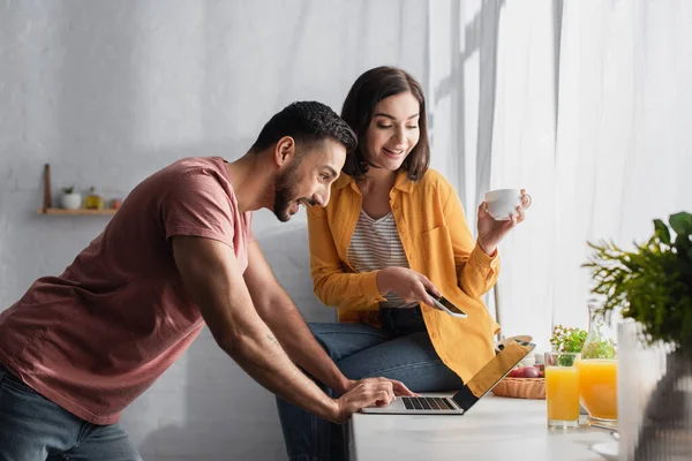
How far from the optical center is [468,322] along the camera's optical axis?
2389 millimetres

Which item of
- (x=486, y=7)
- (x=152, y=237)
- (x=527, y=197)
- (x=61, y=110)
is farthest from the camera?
(x=61, y=110)

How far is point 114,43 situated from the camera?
3.87 metres

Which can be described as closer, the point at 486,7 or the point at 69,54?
the point at 486,7

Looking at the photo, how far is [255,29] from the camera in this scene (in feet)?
12.7

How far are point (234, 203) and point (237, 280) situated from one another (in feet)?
0.69

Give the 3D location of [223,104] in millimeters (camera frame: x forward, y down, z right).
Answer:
(3852, -612, -595)

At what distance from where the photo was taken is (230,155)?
381 centimetres

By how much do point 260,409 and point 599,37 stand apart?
8.12 ft

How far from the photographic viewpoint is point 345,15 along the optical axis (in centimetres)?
384

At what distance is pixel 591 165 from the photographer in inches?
79.8

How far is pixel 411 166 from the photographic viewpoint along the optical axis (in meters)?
2.53

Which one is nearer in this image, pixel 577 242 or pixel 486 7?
pixel 577 242

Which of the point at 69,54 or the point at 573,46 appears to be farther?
the point at 69,54

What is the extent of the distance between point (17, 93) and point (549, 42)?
2594 millimetres

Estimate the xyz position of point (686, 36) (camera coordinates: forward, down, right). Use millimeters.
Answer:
(1446, -354, 620)

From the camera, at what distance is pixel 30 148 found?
385cm

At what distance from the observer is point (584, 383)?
1376mm

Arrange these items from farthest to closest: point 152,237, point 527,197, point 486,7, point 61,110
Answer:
point 61,110
point 486,7
point 527,197
point 152,237

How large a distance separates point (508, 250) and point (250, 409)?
156cm

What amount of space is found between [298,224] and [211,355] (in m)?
0.75

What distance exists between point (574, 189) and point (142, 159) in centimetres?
233

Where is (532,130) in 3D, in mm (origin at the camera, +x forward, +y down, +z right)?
(2645, -332, 620)
